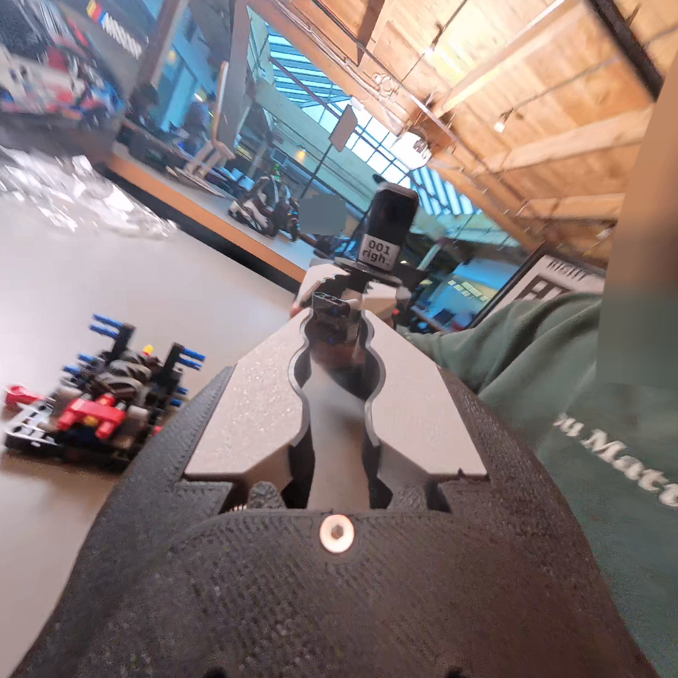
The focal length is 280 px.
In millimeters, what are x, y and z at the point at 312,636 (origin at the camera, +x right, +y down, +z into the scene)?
(-4, 41, 40)

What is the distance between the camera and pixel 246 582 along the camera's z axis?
44 mm

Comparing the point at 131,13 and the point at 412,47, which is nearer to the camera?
the point at 131,13

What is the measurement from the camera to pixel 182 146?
62.87 inches

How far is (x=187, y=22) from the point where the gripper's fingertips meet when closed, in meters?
4.753

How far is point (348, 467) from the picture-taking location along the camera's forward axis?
0.865ft

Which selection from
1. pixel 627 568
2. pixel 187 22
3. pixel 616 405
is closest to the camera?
pixel 627 568

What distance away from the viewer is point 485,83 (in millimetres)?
3272

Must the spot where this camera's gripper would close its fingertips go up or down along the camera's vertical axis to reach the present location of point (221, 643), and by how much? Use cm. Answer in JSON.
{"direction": "down", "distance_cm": 5.6}

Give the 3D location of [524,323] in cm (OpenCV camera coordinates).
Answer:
(22.9, -1.9, 35.1)

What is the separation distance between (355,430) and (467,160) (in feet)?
19.114

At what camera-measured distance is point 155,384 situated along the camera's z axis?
0.677ft

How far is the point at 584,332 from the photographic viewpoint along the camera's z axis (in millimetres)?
292

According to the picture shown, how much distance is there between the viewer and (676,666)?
0.457 ft

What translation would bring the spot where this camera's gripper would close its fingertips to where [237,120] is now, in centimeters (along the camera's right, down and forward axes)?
(-40.9, -86.3, 99.0)

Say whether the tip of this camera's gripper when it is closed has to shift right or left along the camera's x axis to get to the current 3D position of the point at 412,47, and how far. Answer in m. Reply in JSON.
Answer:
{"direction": "right", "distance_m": 0.963}

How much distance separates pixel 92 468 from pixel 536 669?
0.190 metres

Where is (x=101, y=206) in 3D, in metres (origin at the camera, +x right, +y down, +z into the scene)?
(-0.346, -0.193, 0.414)

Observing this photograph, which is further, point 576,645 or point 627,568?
point 627,568

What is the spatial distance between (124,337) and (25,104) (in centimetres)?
45.2

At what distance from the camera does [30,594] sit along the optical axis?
0.336 feet

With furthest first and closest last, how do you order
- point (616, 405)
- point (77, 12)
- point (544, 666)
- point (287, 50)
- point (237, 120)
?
point (287, 50) > point (237, 120) > point (77, 12) > point (616, 405) > point (544, 666)

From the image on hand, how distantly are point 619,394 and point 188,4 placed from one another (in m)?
6.101

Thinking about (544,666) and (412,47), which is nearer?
(544,666)

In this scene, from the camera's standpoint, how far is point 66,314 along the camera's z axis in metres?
0.225

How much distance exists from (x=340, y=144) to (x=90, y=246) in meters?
2.996

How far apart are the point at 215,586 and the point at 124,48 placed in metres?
0.710
